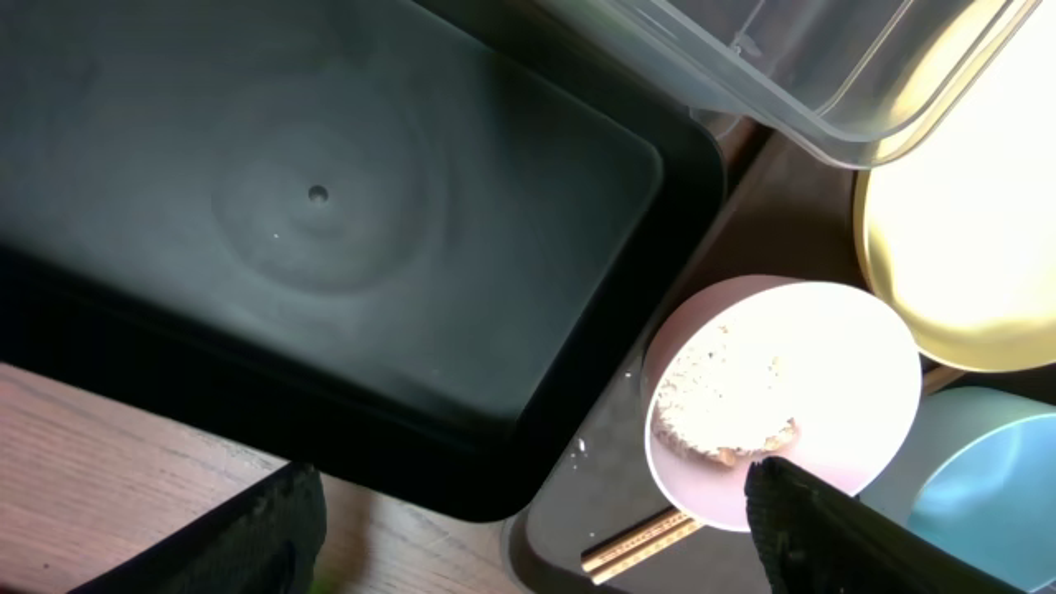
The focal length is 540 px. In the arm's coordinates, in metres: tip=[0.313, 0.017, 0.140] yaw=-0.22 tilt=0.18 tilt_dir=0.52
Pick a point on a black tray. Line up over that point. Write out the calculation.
Black tray: pixel (380, 320)
Where the gripper would land: (486, 263)
Gap right in the image ≈ -0.047 m
Gap up in the image ≈ -0.026 m
Image right, in the arm's axes = (cos(yaw), sin(yaw)) = (cos(-0.22), sin(-0.22)) = (0.976, -0.218)
Image up, in the arm's axes = (-sin(yaw), cos(yaw)) = (0.218, 0.976)
Move = gap right · image right + gap up · image up = -0.047 · (0.976, -0.218) + (-0.026) · (0.218, 0.976) = (-0.052, -0.015) m
New position = tip + move = (0.313, 0.017) + (-0.052, -0.015) = (0.261, 0.002) m
Length of the move = √((-0.052)² + (-0.015)²) = 0.054 m
Lined up to begin with (within 0.02 m)? 0.054 ≥ 0.02, so no
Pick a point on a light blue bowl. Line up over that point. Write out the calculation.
Light blue bowl: pixel (966, 485)
Where the gripper would land: (486, 263)
Gap right in the image ≈ 0.277 m
Gap up in the image ≈ -0.140 m
Image right, in the arm's axes = (cos(yaw), sin(yaw)) = (cos(-0.22), sin(-0.22)) = (0.976, -0.218)
Image up, in the arm's axes = (-sin(yaw), cos(yaw)) = (0.218, 0.976)
Move = gap right · image right + gap up · image up = 0.277 · (0.976, -0.218) + (-0.140) · (0.218, 0.976) = (0.240, -0.197) m
New position = tip + move = (0.313, 0.017) + (0.240, -0.197) = (0.553, -0.180) m
Length of the move = √(0.240² + (-0.197)²) = 0.310 m
Lined up to begin with (within 0.02 m)? 0.310 ≥ 0.02, so no
